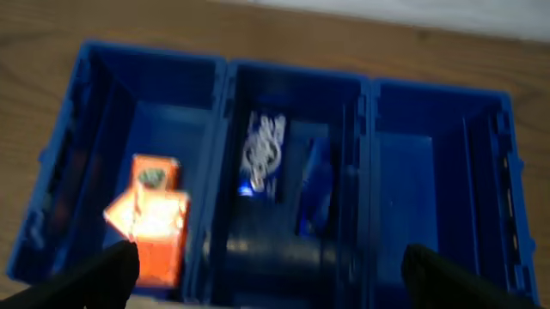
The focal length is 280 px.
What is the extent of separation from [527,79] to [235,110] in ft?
1.072

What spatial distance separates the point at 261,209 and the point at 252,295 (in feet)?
0.221

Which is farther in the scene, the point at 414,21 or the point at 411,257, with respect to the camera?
the point at 414,21

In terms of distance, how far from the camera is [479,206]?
0.667ft

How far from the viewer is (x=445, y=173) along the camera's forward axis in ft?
0.805

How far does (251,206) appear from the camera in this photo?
24.4cm

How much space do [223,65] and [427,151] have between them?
0.673 ft

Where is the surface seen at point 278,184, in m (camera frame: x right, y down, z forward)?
(0.005, 0.024, 0.239)

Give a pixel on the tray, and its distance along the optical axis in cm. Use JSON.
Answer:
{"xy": [369, 129], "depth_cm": 18.6}

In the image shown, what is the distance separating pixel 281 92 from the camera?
221 millimetres

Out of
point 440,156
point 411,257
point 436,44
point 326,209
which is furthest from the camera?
point 436,44

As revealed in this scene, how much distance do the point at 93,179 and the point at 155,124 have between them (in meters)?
0.076

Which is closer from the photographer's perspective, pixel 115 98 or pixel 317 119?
pixel 115 98

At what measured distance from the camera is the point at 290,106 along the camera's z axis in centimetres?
24.1

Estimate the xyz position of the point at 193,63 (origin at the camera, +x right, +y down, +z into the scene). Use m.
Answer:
(-0.056, -0.067, 0.199)

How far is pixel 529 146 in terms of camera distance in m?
0.282

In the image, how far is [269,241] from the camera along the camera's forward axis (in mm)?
237

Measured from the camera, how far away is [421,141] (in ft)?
0.889
